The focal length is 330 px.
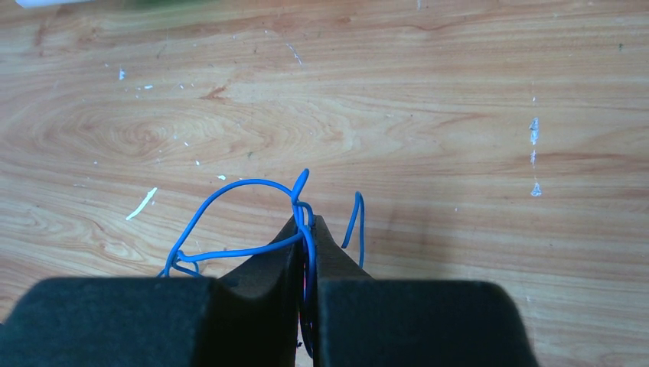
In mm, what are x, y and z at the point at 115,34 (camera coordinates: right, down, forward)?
(-205, -146, 324)

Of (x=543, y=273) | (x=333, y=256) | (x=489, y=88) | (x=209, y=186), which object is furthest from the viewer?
(x=209, y=186)

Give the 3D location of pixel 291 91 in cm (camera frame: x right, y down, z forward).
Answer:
(-2.1, -6.3, 23.1)

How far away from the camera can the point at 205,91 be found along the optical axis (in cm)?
25.9

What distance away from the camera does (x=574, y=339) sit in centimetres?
14.2

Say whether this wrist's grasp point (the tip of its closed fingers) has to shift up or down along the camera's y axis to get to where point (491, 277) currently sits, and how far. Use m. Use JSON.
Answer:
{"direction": "down", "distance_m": 0.027}

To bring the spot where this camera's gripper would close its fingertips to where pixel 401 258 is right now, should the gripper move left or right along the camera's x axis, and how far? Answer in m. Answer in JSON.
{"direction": "right", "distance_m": 0.049}

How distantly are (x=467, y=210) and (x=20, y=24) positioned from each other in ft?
1.755

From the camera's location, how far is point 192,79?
26.8 cm

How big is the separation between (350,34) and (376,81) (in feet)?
0.147

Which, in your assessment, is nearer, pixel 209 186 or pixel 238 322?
pixel 238 322

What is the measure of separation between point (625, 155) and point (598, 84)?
1.56 inches

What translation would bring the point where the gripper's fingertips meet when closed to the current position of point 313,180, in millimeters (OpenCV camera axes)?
(1, -20, 56)

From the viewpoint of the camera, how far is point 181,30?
0.952ft

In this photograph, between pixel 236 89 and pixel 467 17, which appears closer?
pixel 467 17

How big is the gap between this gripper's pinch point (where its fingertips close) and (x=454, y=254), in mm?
78

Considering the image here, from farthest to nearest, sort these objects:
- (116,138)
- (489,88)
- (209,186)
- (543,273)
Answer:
(116,138) → (209,186) → (489,88) → (543,273)

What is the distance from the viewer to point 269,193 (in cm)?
21.3

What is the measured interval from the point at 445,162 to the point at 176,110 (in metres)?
0.208

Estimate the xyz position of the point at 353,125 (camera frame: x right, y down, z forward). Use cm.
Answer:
(2.0, -3.5, 20.7)

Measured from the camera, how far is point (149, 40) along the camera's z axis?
0.991 ft

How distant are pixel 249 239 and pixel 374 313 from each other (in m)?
0.185

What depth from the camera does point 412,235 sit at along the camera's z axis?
0.579 feet

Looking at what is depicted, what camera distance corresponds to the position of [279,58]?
0.243 meters

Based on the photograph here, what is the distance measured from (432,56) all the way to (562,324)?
0.516 feet

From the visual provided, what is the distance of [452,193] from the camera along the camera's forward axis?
0.176 meters

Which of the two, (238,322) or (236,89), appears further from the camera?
(236,89)
